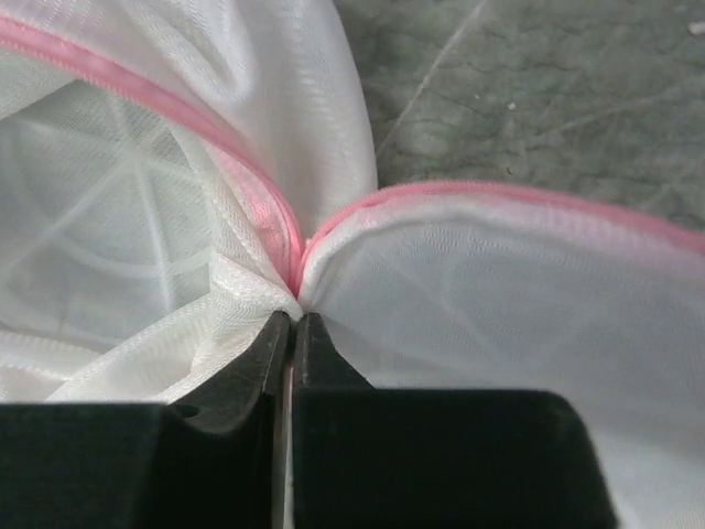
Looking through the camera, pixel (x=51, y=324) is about 19.7 centimetres away.
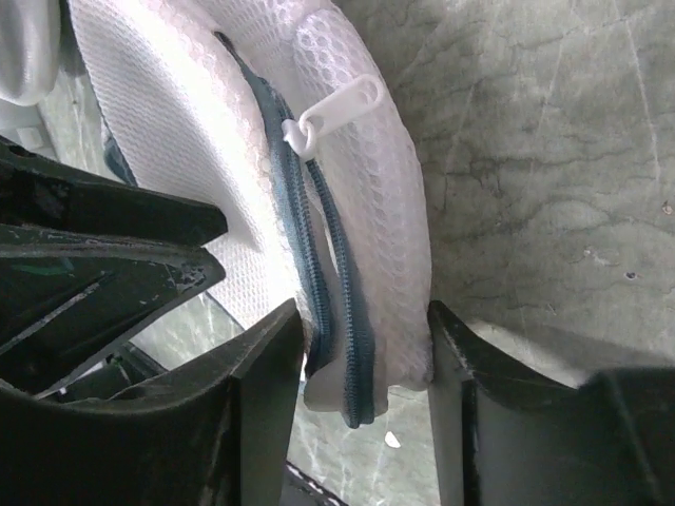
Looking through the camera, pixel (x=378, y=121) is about 11.6 centimetres away.
